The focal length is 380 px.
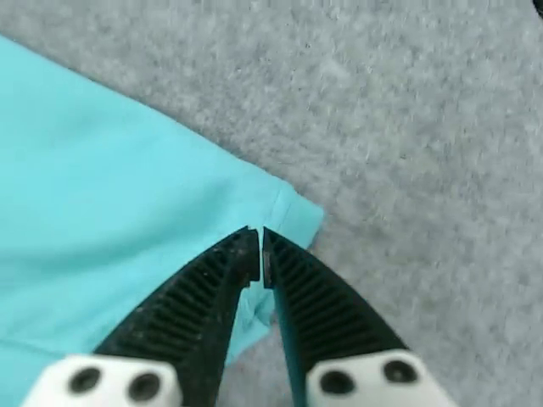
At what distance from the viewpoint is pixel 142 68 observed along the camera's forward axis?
0.566 ft

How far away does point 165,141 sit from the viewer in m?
0.175

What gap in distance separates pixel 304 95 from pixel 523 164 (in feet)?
0.478

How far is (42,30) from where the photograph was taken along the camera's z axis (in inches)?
6.37

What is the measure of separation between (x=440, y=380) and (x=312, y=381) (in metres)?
0.192

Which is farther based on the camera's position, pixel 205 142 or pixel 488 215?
pixel 488 215

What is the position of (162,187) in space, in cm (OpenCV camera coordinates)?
(-4.8, -0.5, 17.5)

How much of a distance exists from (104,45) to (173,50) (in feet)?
0.095

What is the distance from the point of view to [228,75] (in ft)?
0.600

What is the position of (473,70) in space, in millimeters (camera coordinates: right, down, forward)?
(117, -72, 219)

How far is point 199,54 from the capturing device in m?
0.179

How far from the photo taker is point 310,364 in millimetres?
80

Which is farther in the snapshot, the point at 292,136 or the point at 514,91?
the point at 514,91

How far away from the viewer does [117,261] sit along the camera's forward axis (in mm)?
174

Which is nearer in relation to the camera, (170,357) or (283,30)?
(170,357)

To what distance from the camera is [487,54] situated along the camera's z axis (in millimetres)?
221

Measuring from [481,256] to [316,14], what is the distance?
166 mm

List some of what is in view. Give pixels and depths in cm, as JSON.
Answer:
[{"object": "shirt", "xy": [111, 178], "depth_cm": 17.1}]
